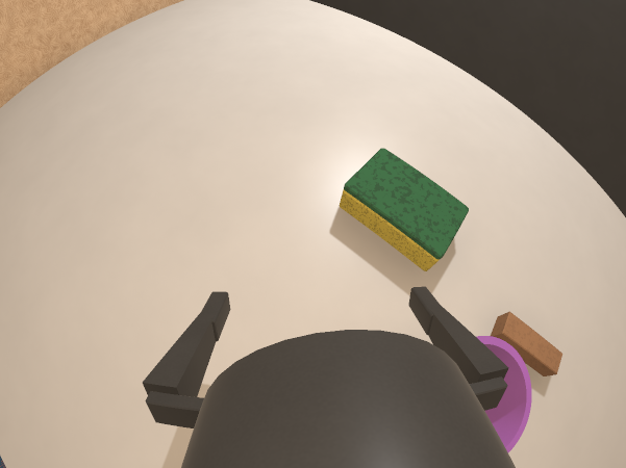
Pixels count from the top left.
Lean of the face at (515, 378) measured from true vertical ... 1°
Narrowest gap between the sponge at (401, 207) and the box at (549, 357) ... 0.08 m
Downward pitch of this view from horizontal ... 62°
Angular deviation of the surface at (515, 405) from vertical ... 1°
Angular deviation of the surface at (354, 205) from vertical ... 1°
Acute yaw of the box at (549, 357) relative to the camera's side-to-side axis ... 35°
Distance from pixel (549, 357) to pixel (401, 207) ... 0.18 m
